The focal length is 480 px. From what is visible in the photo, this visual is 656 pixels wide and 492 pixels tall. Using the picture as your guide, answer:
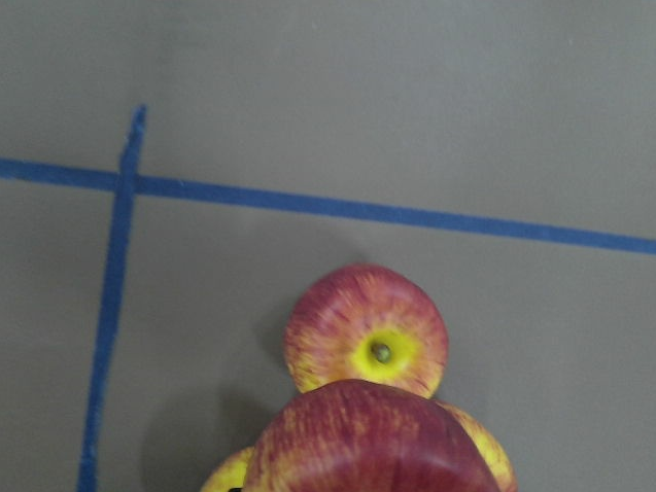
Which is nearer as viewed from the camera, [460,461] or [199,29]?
[460,461]

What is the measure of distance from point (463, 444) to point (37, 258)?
204 mm

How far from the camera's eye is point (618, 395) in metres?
0.283

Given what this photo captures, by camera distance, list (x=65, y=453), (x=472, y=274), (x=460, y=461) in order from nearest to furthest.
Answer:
(x=460, y=461) < (x=65, y=453) < (x=472, y=274)

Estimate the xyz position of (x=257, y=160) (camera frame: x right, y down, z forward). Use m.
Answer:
(-0.036, -0.044, 0.245)

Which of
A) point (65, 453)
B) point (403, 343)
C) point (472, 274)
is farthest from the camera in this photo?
point (472, 274)

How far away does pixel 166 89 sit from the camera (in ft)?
0.780

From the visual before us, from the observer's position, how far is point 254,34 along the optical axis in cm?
24.7

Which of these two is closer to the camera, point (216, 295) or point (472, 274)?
point (216, 295)

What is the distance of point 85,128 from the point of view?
0.756 ft

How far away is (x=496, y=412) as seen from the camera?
268 millimetres

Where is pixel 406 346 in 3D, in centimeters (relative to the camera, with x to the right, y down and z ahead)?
(3.3, 4.2, 20.0)

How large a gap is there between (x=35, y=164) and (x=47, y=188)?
13mm

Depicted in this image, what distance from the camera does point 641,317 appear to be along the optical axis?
0.942 feet

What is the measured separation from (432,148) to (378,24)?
0.073 m

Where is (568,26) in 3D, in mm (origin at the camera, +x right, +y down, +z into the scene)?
(142, -130, 281)

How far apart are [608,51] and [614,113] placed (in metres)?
0.037

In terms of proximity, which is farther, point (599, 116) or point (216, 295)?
point (599, 116)

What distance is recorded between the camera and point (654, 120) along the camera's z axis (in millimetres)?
291

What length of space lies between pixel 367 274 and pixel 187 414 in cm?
11.6

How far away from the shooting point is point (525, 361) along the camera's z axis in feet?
0.891

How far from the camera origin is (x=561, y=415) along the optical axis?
27.6 centimetres

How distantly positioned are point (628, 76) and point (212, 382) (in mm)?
299
